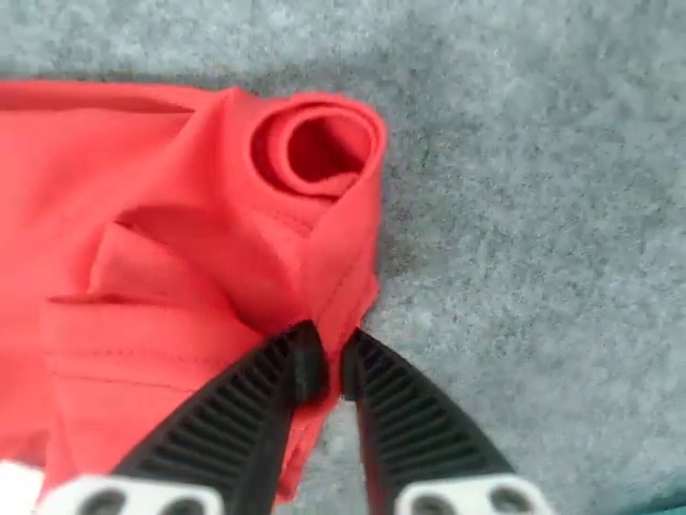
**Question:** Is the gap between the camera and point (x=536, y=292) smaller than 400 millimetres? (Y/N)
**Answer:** Y.

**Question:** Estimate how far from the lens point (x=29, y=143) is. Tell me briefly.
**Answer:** Looks like 132 millimetres.

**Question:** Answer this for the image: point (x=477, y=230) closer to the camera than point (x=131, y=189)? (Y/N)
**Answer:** N.

